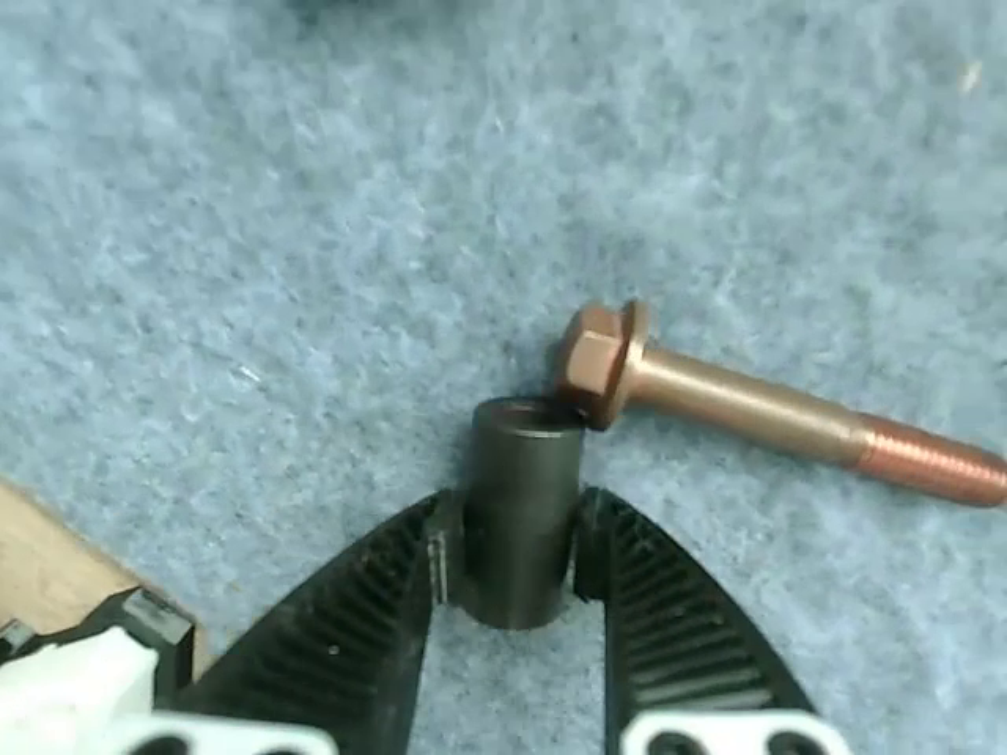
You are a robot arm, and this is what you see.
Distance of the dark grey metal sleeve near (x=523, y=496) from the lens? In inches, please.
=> approx. 4.2 in
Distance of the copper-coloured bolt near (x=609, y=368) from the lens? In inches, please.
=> approx. 4.0 in
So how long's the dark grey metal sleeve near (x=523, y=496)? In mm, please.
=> approx. 38 mm
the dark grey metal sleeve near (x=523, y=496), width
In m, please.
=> approx. 0.018 m
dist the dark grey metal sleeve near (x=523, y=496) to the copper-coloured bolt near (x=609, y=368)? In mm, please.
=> approx. 23 mm
